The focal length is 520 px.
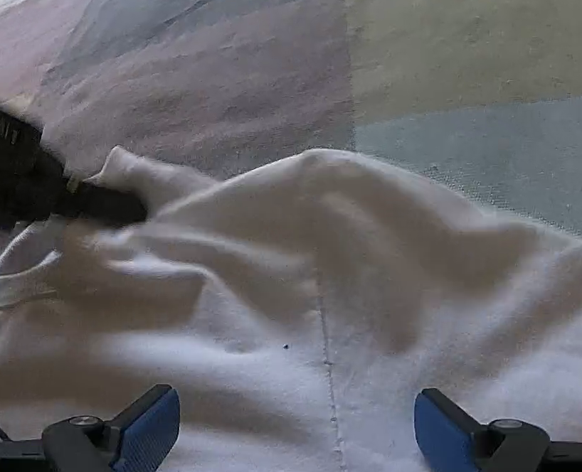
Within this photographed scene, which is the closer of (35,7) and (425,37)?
(425,37)

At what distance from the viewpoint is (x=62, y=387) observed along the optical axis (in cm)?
20.9

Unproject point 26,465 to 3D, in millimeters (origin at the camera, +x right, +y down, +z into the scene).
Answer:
(-46, 39, 76)

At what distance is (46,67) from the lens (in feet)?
1.298

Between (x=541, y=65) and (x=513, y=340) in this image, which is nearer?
(x=513, y=340)

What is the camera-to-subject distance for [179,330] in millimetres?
208

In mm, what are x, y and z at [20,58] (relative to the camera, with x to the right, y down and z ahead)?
(-251, -169, 430)

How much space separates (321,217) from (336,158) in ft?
0.087

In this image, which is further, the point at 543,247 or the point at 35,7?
the point at 35,7

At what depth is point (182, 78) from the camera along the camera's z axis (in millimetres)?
313

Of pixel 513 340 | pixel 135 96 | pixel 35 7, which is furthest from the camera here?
pixel 35 7

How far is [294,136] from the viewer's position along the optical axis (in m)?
0.254

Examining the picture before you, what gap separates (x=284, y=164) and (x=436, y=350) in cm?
10.8

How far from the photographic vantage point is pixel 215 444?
0.175m

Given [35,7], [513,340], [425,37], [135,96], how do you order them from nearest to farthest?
[513,340], [425,37], [135,96], [35,7]

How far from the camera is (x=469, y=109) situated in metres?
0.234

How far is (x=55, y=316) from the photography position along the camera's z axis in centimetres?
23.2

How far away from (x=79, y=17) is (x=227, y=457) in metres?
0.427

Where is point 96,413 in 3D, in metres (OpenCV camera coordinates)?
(-0.080, 0.071, 0.197)

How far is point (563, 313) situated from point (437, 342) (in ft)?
0.154

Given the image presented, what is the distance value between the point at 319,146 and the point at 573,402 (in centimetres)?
15.6

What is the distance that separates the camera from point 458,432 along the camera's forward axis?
9.9 centimetres

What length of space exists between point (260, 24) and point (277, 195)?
6.04 inches
